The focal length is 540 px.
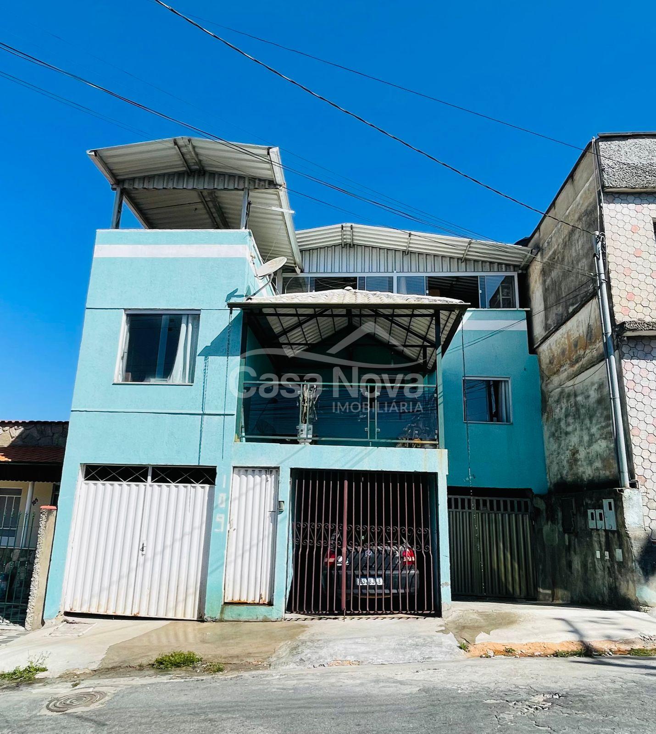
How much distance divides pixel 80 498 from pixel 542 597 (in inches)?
363

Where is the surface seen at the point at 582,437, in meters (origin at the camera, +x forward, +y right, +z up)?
(10.20, 4.78, -1.33)

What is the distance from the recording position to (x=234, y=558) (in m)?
8.27

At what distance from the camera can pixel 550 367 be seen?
39.2ft

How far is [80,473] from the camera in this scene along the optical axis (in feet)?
28.7

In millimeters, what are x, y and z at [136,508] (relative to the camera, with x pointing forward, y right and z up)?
(8539, -3013, -2219)

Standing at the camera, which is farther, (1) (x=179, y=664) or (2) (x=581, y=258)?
(2) (x=581, y=258)

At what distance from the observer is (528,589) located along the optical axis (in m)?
11.6

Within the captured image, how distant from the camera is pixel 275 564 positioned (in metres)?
8.18

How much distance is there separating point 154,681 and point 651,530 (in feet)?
23.8

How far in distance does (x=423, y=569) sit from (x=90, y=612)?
5.10 metres

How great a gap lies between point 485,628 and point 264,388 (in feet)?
17.9

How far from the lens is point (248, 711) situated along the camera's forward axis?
4.55 meters

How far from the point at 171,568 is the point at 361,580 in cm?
288

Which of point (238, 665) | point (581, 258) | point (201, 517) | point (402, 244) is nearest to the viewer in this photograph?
point (238, 665)

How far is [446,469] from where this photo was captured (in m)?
8.52

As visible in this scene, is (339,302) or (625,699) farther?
(339,302)

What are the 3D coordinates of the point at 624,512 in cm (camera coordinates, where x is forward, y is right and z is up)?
(827, 452, -221)

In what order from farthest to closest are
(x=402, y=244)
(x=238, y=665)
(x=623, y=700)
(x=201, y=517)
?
(x=402, y=244), (x=201, y=517), (x=238, y=665), (x=623, y=700)

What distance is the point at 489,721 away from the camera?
415cm

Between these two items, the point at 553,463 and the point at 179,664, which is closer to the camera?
the point at 179,664

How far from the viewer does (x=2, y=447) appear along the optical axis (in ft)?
37.4

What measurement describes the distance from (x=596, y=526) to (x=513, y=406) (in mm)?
3773
